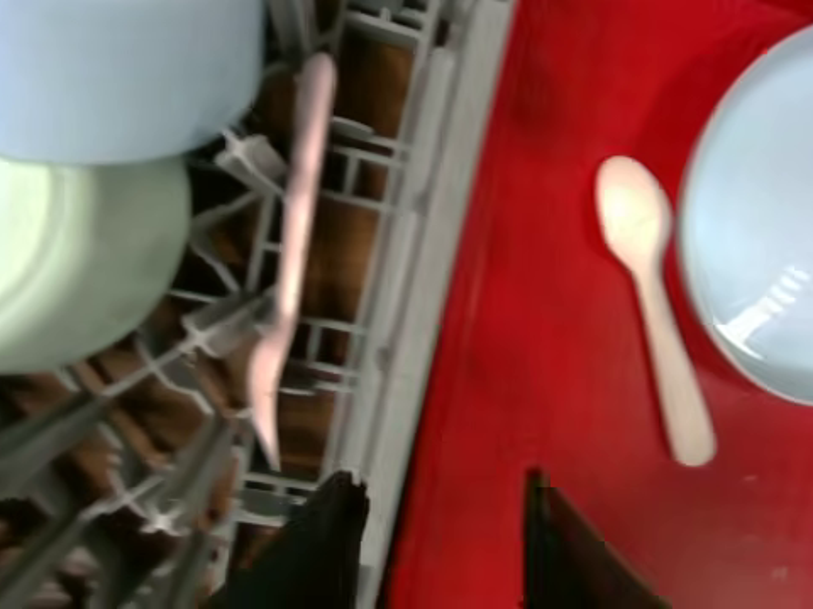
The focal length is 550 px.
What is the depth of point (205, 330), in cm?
14.6
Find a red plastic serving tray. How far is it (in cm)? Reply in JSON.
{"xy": [798, 525], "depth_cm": 30.1}
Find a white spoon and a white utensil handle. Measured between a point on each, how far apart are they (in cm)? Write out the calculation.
White spoon: pixel (632, 200), depth ~ 25.6 cm
White utensil handle: pixel (688, 428), depth ~ 27.3 cm
Gap across the image ~ 11.6 cm
Depth gap = 27.3 - 25.6 = 1.7 cm
Straight-line distance = sqrt(gap across the image**2 + depth gap**2) = sqrt(11.6**2 + 1.7**2) = 11.7 cm
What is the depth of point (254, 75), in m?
0.169
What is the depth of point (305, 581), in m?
0.061
